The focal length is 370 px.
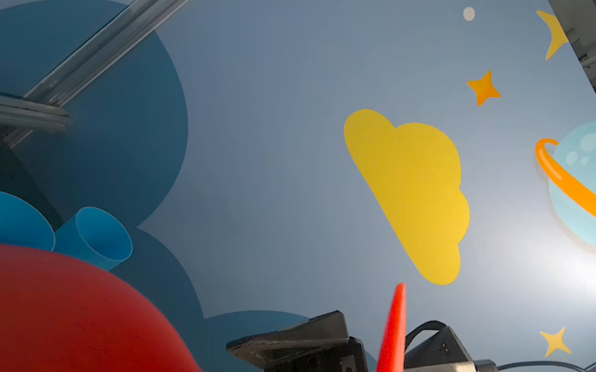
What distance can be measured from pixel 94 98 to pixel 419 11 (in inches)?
24.06

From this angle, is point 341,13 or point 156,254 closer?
point 341,13

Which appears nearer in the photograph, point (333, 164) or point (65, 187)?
point (333, 164)

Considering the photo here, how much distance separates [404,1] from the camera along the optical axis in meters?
0.677

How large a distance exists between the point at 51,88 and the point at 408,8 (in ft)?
2.124

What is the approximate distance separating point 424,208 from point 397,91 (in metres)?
0.210

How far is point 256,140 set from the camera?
29.20 inches

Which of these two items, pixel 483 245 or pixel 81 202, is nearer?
pixel 483 245

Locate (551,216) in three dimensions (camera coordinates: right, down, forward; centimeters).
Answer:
(48.8, 5.4, 64.3)

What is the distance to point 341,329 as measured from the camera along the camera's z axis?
230mm

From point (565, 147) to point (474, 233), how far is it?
22.5cm

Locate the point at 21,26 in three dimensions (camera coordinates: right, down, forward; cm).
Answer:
(-38.5, -20.7, 65.4)

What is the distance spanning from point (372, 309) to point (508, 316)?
0.275 m

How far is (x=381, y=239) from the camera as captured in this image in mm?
707

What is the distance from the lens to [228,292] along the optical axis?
30.32 inches

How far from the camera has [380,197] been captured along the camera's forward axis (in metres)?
0.703

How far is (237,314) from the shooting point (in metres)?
0.769

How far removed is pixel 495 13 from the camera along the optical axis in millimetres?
648

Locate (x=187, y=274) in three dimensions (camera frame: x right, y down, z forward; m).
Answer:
(-0.212, 0.172, 0.783)

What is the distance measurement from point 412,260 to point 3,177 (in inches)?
28.11

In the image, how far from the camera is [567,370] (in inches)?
25.45
